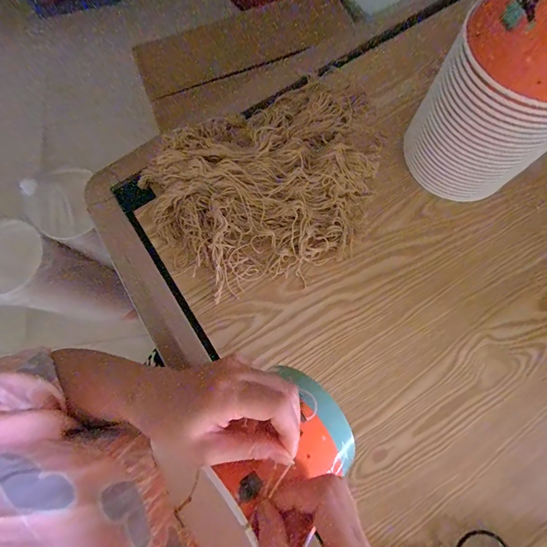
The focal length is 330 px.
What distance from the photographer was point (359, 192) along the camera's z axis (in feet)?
1.555

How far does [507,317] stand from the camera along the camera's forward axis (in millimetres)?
438

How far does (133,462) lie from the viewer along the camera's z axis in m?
0.291

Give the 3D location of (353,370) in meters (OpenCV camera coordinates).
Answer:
(0.105, 0.126, 0.424)

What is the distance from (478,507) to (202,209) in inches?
19.87

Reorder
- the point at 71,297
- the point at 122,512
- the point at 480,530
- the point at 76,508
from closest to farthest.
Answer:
the point at 76,508, the point at 122,512, the point at 480,530, the point at 71,297

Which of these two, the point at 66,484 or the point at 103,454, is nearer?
the point at 66,484

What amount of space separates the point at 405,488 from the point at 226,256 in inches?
14.28

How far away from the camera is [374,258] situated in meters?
0.464

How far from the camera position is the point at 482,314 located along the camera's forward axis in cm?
44.1

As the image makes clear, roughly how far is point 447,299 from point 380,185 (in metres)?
0.190

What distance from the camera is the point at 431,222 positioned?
47.8 cm

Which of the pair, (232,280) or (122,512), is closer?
(122,512)

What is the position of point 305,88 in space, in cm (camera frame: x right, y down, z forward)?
(5.1, -29.5, 51.7)

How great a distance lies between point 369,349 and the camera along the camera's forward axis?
43.1 centimetres

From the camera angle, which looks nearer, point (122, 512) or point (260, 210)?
point (122, 512)

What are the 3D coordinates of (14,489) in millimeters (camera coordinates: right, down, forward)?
(-169, 141, 212)

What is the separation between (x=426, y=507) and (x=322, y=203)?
392 millimetres

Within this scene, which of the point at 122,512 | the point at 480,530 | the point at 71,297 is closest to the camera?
the point at 122,512

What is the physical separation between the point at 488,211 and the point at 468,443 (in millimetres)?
320

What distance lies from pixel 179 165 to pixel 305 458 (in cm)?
39.3

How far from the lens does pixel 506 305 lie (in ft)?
1.452

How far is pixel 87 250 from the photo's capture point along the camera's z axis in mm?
730
